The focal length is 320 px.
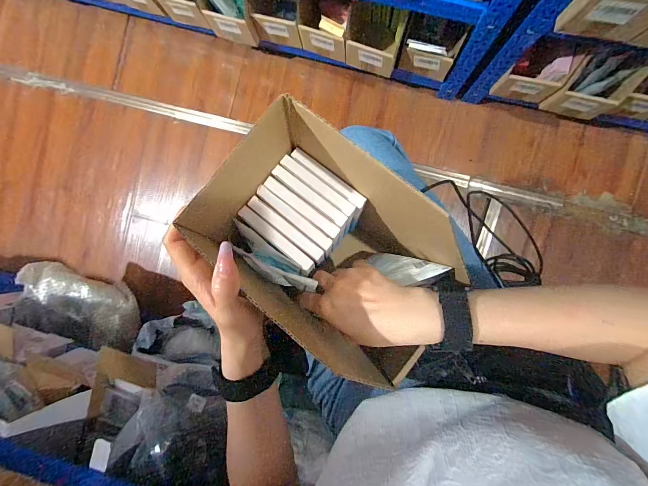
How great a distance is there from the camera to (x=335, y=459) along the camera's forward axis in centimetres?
31.9

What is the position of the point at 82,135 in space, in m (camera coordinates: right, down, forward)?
(-0.878, -0.392, 1.154)

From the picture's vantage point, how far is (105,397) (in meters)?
0.620

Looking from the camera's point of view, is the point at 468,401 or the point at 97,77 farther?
the point at 97,77

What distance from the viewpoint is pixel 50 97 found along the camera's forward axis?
1.163 meters

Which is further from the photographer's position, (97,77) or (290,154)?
(97,77)

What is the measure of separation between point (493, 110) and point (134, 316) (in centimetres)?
126.1

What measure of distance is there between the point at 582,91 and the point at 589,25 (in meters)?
0.288

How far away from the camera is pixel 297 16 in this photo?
0.850m

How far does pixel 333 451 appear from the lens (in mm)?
331

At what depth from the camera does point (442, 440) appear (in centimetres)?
25.4

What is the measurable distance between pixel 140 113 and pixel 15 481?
3.542 feet

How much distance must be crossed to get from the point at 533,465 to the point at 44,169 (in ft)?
5.219

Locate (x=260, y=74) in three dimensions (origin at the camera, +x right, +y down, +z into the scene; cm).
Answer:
(-21.9, -58.4, 109.9)

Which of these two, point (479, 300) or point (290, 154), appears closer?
point (479, 300)

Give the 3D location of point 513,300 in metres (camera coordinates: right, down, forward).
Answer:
(0.161, 0.049, 0.270)

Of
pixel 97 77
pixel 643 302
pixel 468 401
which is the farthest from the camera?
pixel 97 77

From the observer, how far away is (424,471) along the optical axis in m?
0.242

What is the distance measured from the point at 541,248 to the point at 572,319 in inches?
37.36

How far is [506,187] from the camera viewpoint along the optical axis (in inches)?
41.46

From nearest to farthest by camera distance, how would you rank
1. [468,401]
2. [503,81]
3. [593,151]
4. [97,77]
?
[468,401], [503,81], [593,151], [97,77]

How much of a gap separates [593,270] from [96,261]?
1727mm

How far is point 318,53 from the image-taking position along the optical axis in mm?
941
